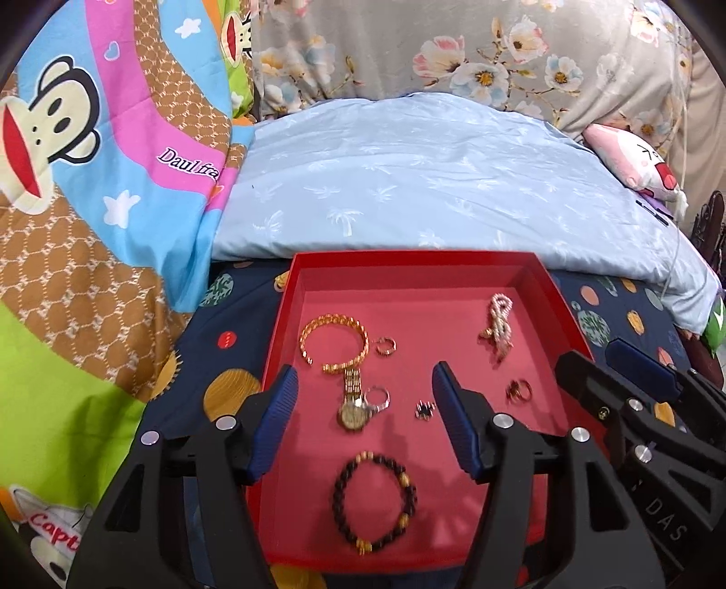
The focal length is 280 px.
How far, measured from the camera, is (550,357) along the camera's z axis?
211mm

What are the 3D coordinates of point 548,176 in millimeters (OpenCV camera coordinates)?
(396, -252, 462)

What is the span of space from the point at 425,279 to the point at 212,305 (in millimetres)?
229

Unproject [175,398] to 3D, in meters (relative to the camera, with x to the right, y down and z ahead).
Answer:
(-0.169, 0.094, 0.196)

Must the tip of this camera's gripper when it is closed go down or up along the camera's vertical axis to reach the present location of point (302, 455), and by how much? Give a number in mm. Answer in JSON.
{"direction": "down", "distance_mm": 79}

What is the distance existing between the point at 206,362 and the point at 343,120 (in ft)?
2.331

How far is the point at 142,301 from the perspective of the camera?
22.3 cm

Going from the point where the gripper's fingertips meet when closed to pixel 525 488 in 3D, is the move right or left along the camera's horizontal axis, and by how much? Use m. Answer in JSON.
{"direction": "right", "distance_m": 0.038}

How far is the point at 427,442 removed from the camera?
0.176 meters

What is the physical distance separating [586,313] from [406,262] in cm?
22.8

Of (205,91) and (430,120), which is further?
(430,120)

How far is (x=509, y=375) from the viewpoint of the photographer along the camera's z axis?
20.8 cm

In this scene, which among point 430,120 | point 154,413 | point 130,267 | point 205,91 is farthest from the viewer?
point 430,120

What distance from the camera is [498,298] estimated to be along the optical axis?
0.846ft

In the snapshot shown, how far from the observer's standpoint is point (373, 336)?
0.241 meters

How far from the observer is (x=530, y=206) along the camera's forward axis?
34.8cm

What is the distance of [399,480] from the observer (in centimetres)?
15.5

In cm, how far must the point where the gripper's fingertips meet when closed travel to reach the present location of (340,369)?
9.0

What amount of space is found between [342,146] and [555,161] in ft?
1.867

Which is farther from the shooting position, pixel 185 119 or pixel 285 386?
pixel 185 119

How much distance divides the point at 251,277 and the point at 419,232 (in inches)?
7.70

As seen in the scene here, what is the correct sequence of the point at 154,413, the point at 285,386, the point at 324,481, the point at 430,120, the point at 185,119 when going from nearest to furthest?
1. the point at 285,386
2. the point at 324,481
3. the point at 154,413
4. the point at 185,119
5. the point at 430,120

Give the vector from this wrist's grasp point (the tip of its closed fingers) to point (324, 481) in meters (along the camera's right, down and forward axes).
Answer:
(-0.026, 0.093, 0.027)

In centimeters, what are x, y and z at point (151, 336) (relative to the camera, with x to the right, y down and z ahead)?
(-21.2, 4.3, 21.8)

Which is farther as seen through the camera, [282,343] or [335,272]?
[335,272]

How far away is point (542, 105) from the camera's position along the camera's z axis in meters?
0.707

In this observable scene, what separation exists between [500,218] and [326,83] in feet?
2.782
